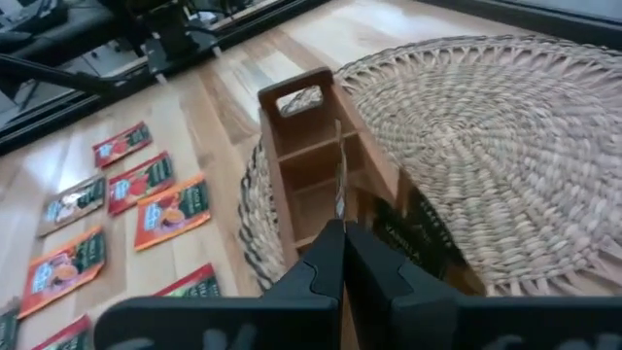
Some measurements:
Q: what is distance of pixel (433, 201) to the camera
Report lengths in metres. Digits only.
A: 0.231
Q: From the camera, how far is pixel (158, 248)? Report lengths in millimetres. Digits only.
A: 280
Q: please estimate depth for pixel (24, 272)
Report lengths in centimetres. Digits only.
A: 30.5
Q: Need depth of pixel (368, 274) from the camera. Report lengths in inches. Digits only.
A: 2.8
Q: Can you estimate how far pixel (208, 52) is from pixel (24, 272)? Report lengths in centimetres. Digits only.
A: 40.8
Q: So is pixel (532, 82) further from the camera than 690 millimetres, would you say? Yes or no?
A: No
